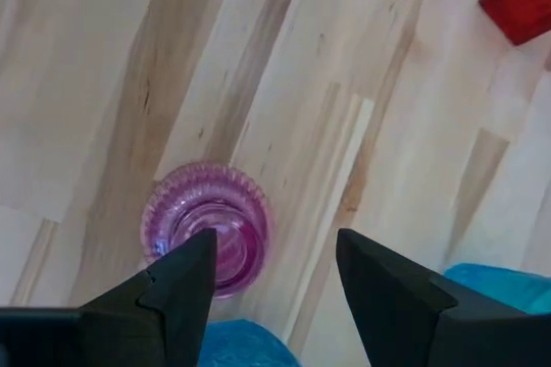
**Give the two-axis move, ignoring depth, that centers the gripper on the red vase at (524, 18). Use mm.**
200 mm to the right, 91 mm up

**Would the red vase at (524, 18) remain out ahead of the end effector after it moves 400 mm forward? True or false?**
false

**Hey, is the ribbed pink vase at (206, 197) within 55 mm of your fingertips right now? True or false?**
false

